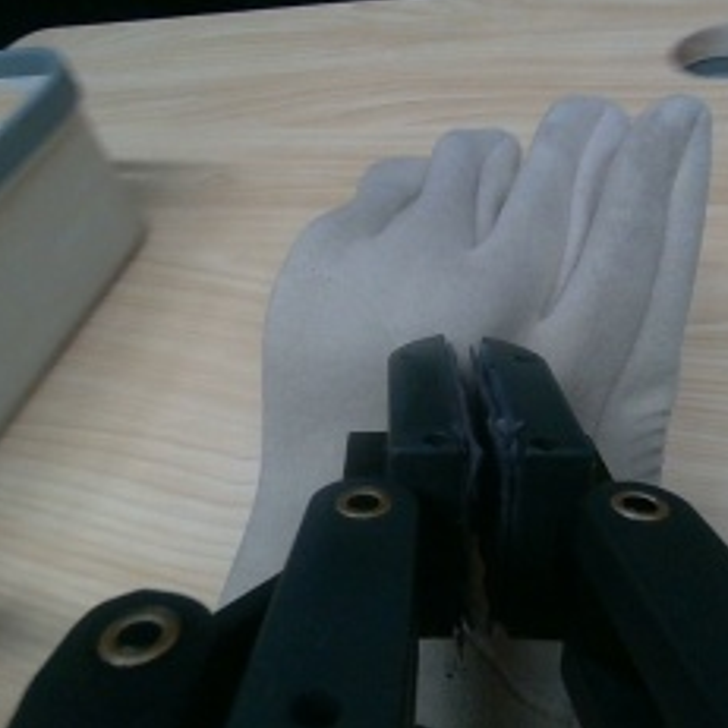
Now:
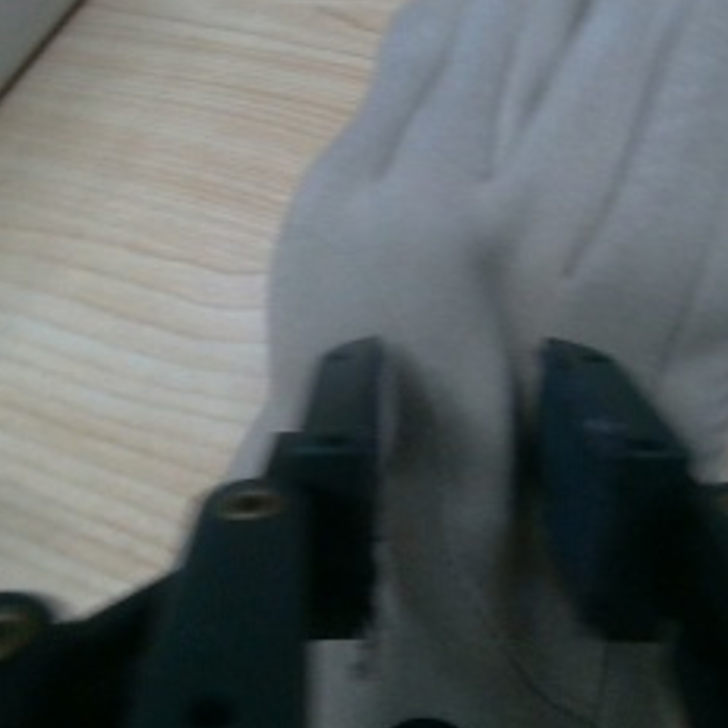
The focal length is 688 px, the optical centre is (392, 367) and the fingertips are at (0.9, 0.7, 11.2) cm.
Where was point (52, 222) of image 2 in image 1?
[118, 425]
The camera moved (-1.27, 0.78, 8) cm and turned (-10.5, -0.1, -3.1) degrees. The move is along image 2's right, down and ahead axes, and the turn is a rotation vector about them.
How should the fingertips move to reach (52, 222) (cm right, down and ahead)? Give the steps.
Same point in image 1: (118, 425)
Lens distortion: small
Corrected for the turn = (118, 425) rotated by (10.5, 0.1, 3.1) degrees = (119, 284)
Disparity in x = 119 - 52 = 67 px
Pixels from centre = 119 - 392 = -273 px
Depth = (focal length * move right - pixels from centre * move ahead) / disparity = (688 * (-1.27) - (-273) * 8) / 67 = (-873.76 - (-2184)) / 67 = 1310.24 / 67 = 19.6 cm
Right of the camera = (x - centre x) * depth / focal length = (52 - 392) * 19.6 / 688 = -9.7 cm
Down from the camera = (y - centre y) * depth / focal length = (222 - 367) * 19.6 / 688 = -4.1 cm
From the fingertips = (right, down, depth) - fingertips = (-9.7, -4.1, 19.6) - (0.9, 0.7, 11.2) = (-10.6, -4.8, 8.4) cm
Would closing now pinch that exact spot? no
